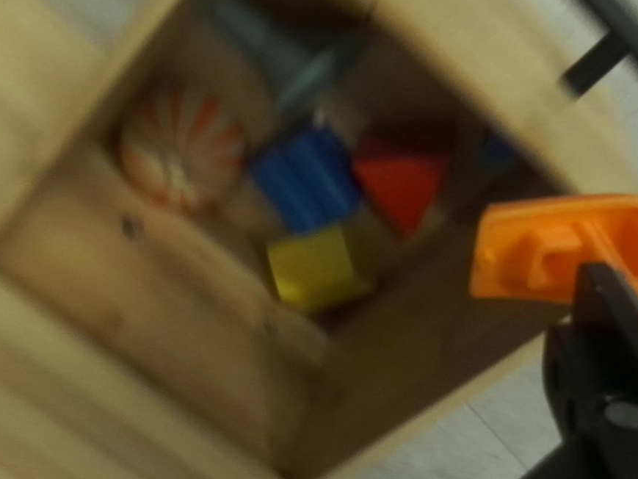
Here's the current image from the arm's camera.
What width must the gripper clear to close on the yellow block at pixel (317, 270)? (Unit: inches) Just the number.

1.6

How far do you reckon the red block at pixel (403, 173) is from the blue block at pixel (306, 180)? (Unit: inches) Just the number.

1.8

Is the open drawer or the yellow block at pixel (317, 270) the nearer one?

open drawer

